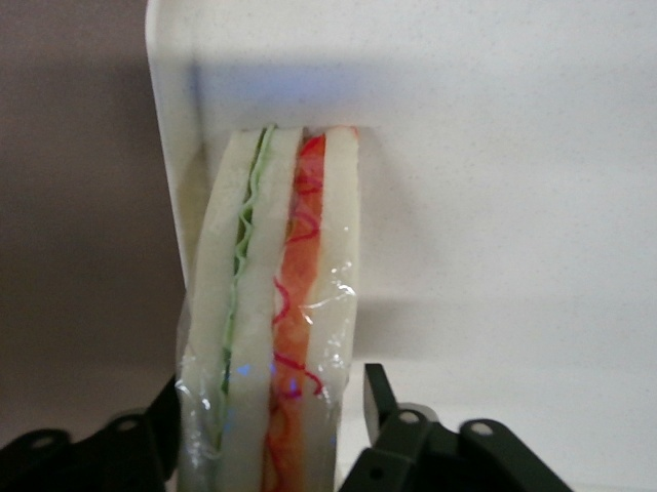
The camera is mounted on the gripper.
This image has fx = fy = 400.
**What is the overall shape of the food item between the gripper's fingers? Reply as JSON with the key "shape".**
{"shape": "long block"}

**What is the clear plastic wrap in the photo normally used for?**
Keeping food fresh and clean

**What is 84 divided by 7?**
84 divided by 7 is 12.

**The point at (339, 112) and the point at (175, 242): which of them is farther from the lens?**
The farther one is the point at (175, 242).

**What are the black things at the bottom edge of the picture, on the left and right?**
They are the fingers of a gripper.

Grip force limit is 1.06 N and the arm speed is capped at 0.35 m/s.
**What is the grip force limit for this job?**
The grip force limit is 1.06 N.

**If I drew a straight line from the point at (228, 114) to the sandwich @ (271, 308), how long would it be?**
Roughly 7.4 cm.

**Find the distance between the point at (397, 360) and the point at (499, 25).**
Estimated: 14.4 cm.

